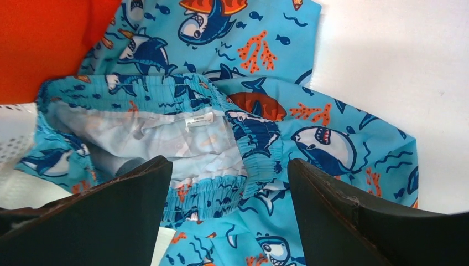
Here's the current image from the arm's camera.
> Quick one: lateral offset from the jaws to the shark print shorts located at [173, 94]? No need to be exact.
64 millimetres left
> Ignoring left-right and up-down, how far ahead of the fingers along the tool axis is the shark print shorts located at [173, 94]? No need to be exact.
approx. 122 millimetres
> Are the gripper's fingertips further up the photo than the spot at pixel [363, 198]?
yes
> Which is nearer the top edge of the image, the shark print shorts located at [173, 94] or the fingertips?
the shark print shorts located at [173, 94]
